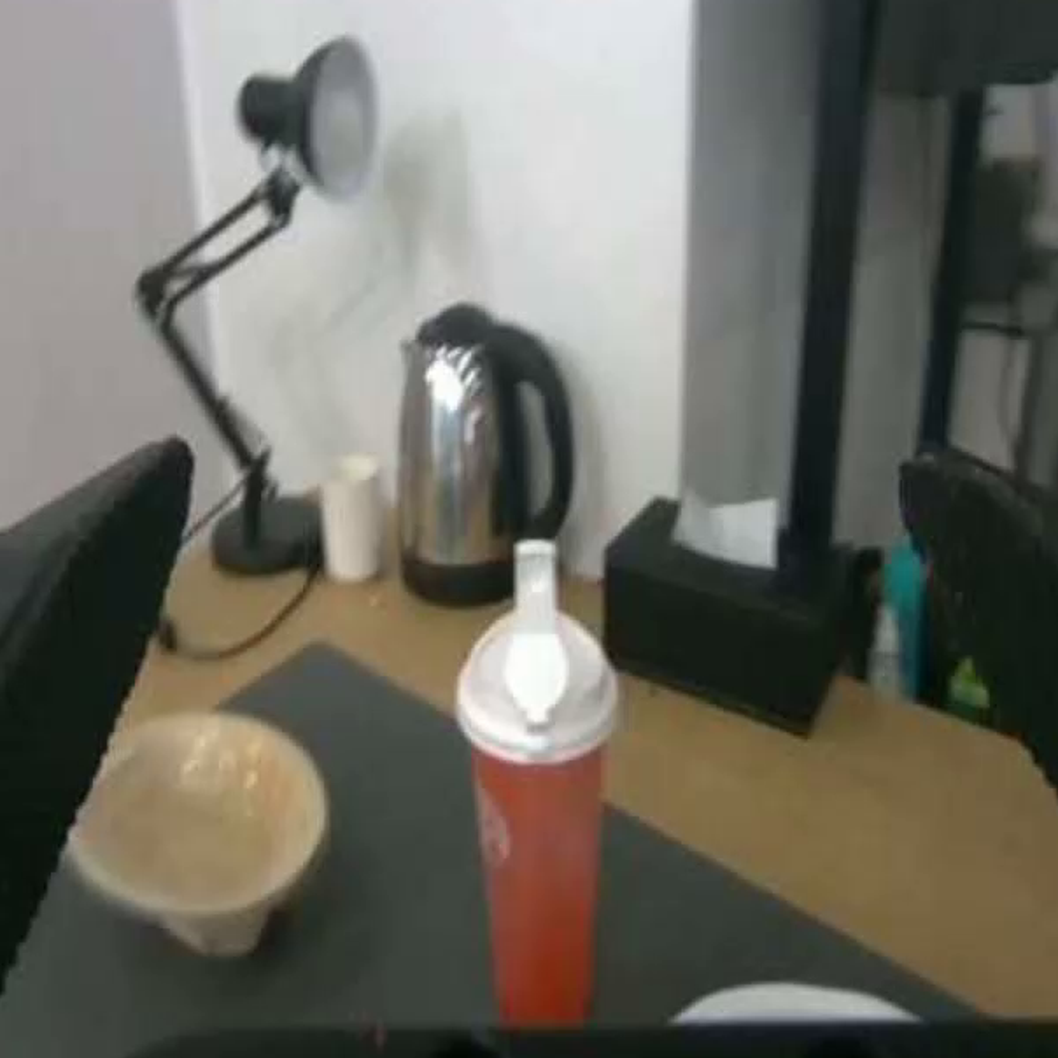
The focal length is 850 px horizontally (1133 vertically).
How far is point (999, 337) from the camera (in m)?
1.53
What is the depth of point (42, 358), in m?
1.29
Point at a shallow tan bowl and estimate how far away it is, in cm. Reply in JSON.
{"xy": [200, 831], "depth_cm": 62.9}
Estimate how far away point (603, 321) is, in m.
0.90
